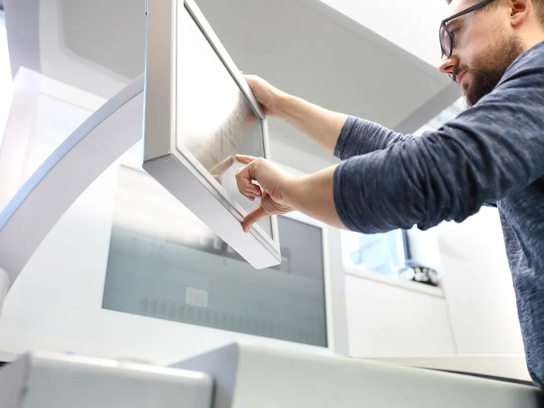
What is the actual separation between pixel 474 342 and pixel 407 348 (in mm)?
317

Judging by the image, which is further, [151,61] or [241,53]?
[241,53]

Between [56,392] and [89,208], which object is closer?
[56,392]

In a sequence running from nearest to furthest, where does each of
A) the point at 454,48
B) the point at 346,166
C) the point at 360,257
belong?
the point at 346,166 < the point at 454,48 < the point at 360,257

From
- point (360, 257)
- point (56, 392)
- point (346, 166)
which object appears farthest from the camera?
point (360, 257)

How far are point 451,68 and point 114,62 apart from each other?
0.85m

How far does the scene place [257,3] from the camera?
1118 mm

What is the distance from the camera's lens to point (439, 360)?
1.02 m

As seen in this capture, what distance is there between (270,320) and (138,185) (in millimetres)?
505

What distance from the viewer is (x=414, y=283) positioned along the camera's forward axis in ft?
5.94

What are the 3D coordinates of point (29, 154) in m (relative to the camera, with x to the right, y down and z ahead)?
(-0.57, -0.12, 1.19)

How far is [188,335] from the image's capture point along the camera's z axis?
1223mm

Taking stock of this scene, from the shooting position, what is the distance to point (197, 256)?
1.33m

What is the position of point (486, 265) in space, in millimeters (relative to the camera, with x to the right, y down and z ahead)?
(855, 247, 2026)

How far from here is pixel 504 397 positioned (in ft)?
1.87

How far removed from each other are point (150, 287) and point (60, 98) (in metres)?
0.55

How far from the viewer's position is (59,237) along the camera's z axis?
44.9 inches

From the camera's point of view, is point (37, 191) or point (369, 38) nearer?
point (37, 191)

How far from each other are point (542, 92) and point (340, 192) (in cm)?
21

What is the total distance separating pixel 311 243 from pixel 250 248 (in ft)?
2.91

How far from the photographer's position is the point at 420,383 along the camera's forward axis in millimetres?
499

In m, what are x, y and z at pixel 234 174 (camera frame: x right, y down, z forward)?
(-0.05, -0.04, 0.72)

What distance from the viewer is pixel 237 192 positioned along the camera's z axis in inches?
27.4
